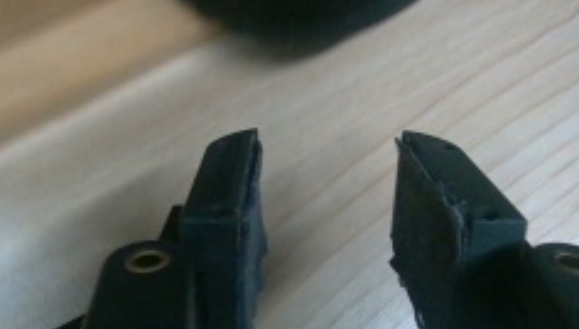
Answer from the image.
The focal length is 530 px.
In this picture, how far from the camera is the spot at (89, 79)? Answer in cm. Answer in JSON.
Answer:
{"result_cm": 13.7}
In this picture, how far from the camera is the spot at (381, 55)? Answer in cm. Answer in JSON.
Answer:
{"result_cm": 16.5}
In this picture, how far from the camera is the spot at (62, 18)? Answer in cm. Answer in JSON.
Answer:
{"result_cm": 14.6}
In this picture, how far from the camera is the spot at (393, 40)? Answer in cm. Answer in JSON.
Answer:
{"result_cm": 16.7}
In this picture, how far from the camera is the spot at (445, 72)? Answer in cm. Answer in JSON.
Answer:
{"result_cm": 16.6}
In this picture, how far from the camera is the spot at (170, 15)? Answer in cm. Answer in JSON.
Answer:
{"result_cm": 14.6}
